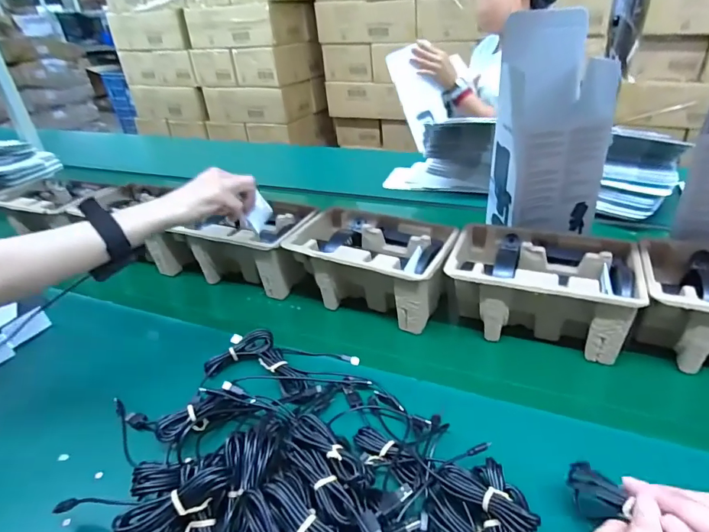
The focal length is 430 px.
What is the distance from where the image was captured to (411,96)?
48.49 inches

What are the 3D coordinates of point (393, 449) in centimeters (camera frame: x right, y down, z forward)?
(4.0, 18.2, 42.6)

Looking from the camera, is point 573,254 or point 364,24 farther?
point 364,24

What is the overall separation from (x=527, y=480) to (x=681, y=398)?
0.707 feet

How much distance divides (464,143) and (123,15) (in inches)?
86.98

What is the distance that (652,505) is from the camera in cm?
29.9

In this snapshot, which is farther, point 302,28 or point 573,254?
point 302,28

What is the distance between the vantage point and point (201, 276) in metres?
0.771

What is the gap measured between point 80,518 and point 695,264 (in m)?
0.726

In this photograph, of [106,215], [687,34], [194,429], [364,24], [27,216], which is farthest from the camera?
[364,24]

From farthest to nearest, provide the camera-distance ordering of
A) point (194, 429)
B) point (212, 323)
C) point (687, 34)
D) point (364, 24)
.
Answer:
1. point (364, 24)
2. point (687, 34)
3. point (212, 323)
4. point (194, 429)

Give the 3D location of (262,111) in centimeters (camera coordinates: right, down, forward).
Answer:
(-44.6, -75.2, 213.0)

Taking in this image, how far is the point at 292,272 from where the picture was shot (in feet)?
2.205

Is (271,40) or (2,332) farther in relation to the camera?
(271,40)

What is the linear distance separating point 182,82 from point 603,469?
7.933ft

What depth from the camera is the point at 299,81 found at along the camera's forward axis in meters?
2.129

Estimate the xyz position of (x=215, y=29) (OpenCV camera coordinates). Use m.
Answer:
(-0.640, -1.092, 2.025)

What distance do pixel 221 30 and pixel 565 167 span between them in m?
1.897

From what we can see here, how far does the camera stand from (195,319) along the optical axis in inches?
31.81

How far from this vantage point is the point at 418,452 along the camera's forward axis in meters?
0.411

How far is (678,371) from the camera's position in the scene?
19.58 inches

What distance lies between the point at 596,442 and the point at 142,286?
75.5 centimetres

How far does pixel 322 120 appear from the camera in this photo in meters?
2.456
